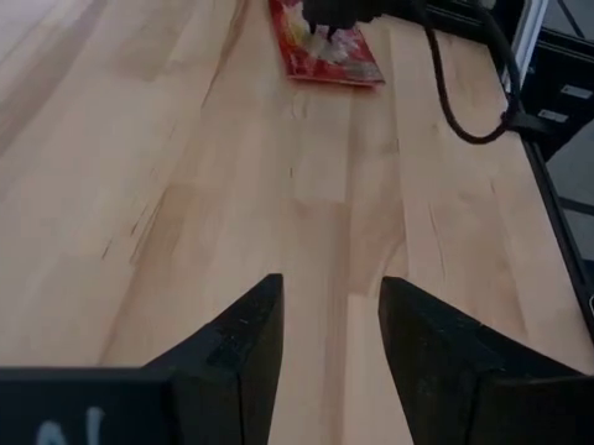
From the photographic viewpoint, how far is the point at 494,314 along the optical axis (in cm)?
29.1

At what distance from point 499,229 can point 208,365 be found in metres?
0.341

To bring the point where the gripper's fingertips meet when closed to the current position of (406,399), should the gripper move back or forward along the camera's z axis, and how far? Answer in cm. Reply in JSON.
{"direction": "back", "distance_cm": 2.3}

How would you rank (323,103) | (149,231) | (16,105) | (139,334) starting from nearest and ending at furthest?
1. (139,334)
2. (149,231)
3. (16,105)
4. (323,103)

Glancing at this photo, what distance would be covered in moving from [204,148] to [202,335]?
0.267 m

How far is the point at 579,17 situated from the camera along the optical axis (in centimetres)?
289.5

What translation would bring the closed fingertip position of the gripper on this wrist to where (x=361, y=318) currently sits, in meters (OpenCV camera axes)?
(0.032, 0.043, 0.155)

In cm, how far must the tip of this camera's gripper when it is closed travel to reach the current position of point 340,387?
14.8

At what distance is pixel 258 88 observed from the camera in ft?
1.248

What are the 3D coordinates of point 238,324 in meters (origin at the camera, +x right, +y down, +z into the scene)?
(-0.011, 0.019, 0.074)

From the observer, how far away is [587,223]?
1579 mm

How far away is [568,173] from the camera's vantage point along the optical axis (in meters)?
1.751

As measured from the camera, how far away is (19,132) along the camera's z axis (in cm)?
28.6

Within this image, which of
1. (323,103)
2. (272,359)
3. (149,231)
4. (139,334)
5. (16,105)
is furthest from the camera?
(323,103)

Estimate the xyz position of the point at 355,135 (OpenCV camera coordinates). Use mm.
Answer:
(55, -81, 373)

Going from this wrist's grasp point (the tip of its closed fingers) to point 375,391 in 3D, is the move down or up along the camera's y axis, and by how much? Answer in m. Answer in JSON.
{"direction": "down", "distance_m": 0.081}

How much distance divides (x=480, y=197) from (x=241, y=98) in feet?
0.774

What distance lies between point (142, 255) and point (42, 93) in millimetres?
170

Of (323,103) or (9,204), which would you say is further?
(323,103)

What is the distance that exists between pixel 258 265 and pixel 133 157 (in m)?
0.125

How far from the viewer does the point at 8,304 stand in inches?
8.55

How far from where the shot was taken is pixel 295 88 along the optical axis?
1.291ft

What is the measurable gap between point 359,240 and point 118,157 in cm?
18.8

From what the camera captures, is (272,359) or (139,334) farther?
(139,334)

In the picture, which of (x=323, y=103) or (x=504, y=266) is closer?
(x=504, y=266)

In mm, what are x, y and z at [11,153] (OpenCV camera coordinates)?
(-195, -47, 274)

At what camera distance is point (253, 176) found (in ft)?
1.030
